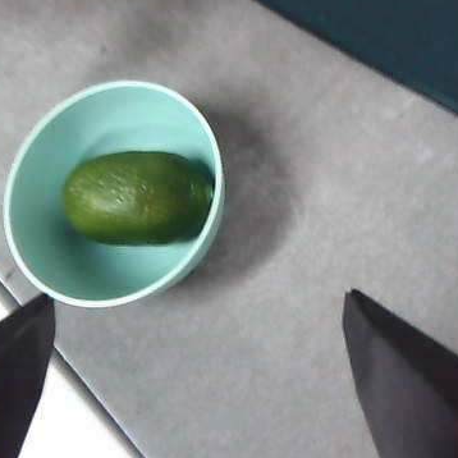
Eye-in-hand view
How far to the left or right of where the gripper is pointing is the bowl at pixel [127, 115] (mm)? Reply in plain English.
The arm's lateral step to align the jaws with the bowl is 41 millimetres to the left.

right of the claw: the green avocado? Yes or no?
No.

How far must the end effector move forward until its tips are level with the bowl (mm)? Reply in plain English.
The axial distance from the jaws to the bowl is 213 millimetres.

how far do the fingers have to go forward to get to the green avocado
Answer in mm. Reply in plain English.
To be level with the green avocado, the gripper must still advance 162 millimetres.

